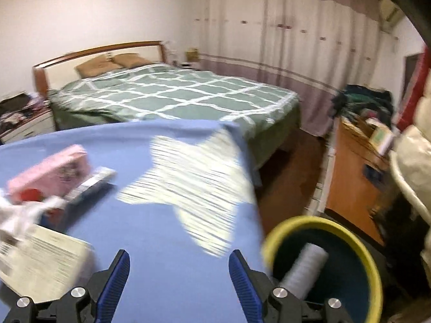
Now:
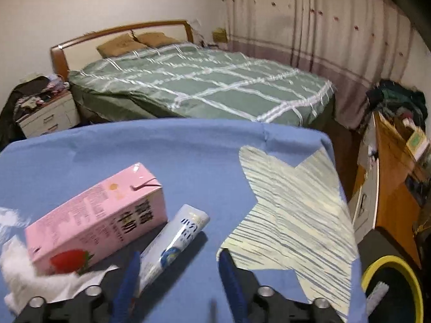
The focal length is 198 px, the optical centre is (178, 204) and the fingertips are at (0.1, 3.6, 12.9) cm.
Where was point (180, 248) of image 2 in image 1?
[92, 186]
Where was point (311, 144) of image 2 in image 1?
[212, 128]
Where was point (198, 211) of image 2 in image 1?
[109, 169]
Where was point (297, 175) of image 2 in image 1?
[195, 150]
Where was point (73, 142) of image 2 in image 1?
[43, 142]
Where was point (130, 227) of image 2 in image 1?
[67, 178]
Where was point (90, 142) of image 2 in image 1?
[55, 142]
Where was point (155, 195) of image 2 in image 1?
[82, 159]
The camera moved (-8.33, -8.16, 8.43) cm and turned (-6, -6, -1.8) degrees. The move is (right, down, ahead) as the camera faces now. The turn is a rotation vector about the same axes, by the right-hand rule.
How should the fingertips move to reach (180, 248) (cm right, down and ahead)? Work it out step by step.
In image 1: (92, 186)
Lens distortion: small
With the camera's turn undone = (92, 186) rotated by (6, 6, 1.8) degrees = (115, 164)
Shift in y = 164 − 248 = -84 px
Pixels from centre = 164 − 204 = -40 px
Depth = (focal length × move down − pixels from centre × move ahead) ÷ shift = (198 × (-8.16) − (-40) × 8.43) ÷ (-84) = (-1615.68 − (-337.2)) ÷ (-84) = -1278.48 ÷ (-84) = 15.2 cm
Right of the camera = (x − centre x) × depth ÷ focal length = (180 − 178) × 15.2 ÷ 198 = 0.2 cm
Down from the camera = (y − centre y) × depth ÷ focal length = (248 − 204) × 15.2 ÷ 198 = 3.4 cm
Offset = (right, down, depth) − fingertips = (0.2, 3.4, 15.2) − (0.1, 3.6, 12.9) = (0.1, -0.2, 2.3) cm
Between the fingers? no
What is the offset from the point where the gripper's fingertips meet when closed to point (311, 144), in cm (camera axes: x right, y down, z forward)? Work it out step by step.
In image 1: (212, 128)
Lens distortion: too large to triangulate
Depth by eye ≈ 21.6 cm
Right of the camera ≈ 18.2 cm
Down from the camera ≈ -8.3 cm
Offset = (right, down, depth) − fingertips = (18.2, -8.3, 21.6) − (0.1, 3.6, 12.9) = (18.1, -11.9, 8.7) cm
Between the fingers? no
